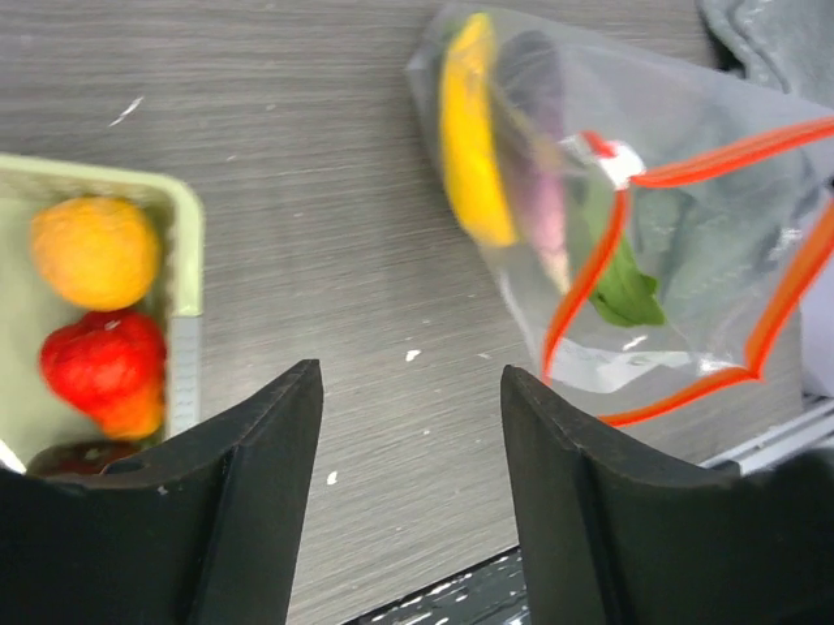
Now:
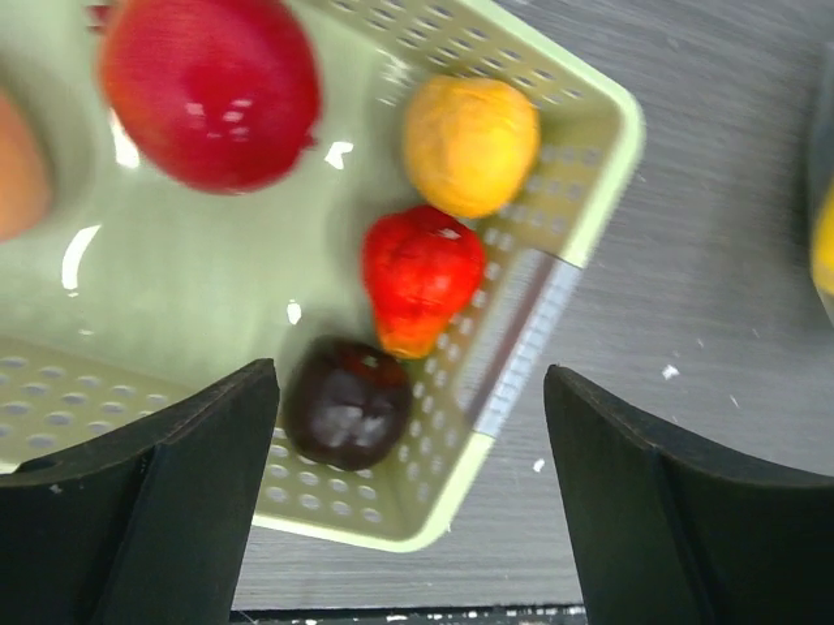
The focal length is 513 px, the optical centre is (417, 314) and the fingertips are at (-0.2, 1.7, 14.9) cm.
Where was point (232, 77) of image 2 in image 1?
out of view
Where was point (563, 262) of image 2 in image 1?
[179, 317]
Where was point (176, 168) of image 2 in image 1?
out of view
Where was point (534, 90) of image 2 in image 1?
[118, 193]
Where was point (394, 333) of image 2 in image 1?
[106, 423]
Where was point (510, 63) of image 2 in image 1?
[74, 184]
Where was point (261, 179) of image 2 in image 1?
out of view
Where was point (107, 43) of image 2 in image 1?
out of view
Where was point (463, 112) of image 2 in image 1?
[57, 233]
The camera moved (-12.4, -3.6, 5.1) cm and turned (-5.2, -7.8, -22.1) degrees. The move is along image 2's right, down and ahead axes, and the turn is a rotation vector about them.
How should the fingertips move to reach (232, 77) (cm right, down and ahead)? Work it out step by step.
Match in image 1: out of view, so can't triangulate
Depth ≈ 16.2 cm
Right of the camera = (x − centre x) × depth / focal length = (232 − 417) × 16.2 / 513 = -5.8 cm
Down from the camera = (y − centre y) × depth / focal length = (77 − 314) × 16.2 / 513 = -7.5 cm
From the fingertips = (right, down, depth) − fingertips = (-5.8, -7.5, 16.2) − (-0.2, 1.7, 14.9) = (-5.6, -9.2, 1.3) cm
Between the fingers? no
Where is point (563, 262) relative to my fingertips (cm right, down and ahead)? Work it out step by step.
Match in image 1: (179, 317)
Lens distortion: small
With the camera's turn undone = (179, 317) rotated by (5.2, 7.8, 22.1) degrees = (280, 199)
Shift in x = 280 − 563 = -283 px
Pixels from centre = 280 − 417 = -137 px
Depth = (focal length × move right − pixels from centre × move ahead) / shift = (513 × (-12.4) − (-137) × 5.1) / (-283) = (-6361.2 − (-698.7)) / (-283) = -5662.5 / (-283) = 20.0 cm
Right of the camera = (x − centre x) × depth / focal length = (563 − 417) × 20.0 / 513 = 5.7 cm
Down from the camera = (y − centre y) × depth / focal length = (262 − 314) × 20.0 / 513 = -2.0 cm
From the fingertips = (right, down, depth) − fingertips = (5.7, -2.0, 20.0) − (-0.2, 1.7, 14.9) = (5.9, -3.7, 5.1) cm
Between the fingers? no
